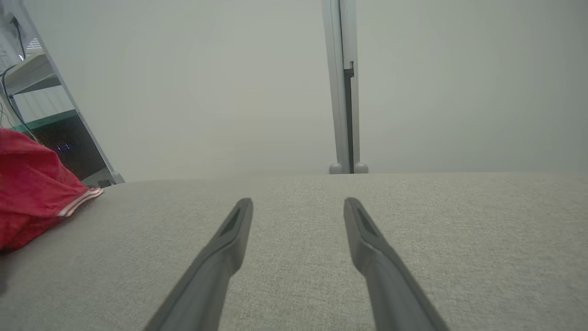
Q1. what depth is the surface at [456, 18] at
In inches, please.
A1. 17.4

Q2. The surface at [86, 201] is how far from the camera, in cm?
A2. 43.6

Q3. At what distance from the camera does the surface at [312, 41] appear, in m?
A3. 0.541

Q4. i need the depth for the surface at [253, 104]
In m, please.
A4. 0.666

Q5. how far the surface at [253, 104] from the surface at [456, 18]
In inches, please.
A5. 20.2

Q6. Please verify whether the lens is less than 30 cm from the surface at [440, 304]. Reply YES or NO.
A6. YES

